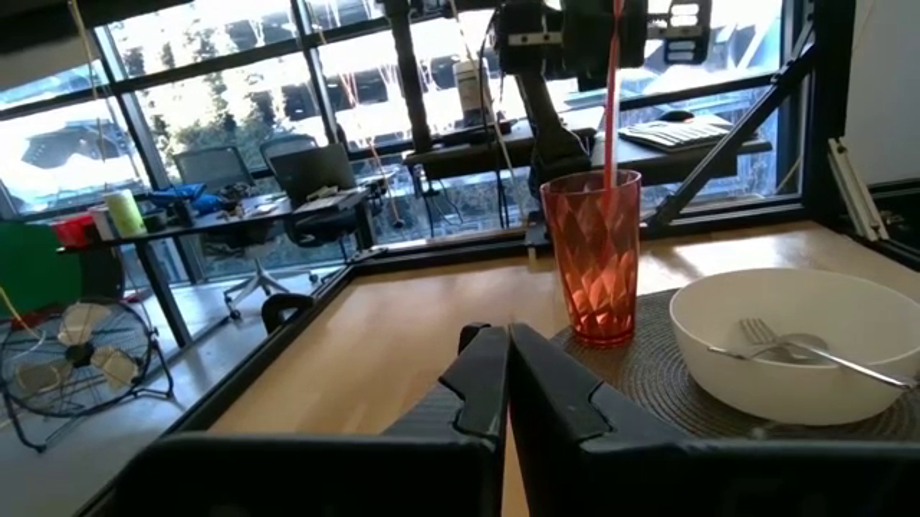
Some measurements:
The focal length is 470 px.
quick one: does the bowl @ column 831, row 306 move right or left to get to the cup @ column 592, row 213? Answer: Left
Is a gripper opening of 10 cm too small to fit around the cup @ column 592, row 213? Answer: No
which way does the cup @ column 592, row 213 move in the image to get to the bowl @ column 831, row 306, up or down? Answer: Down
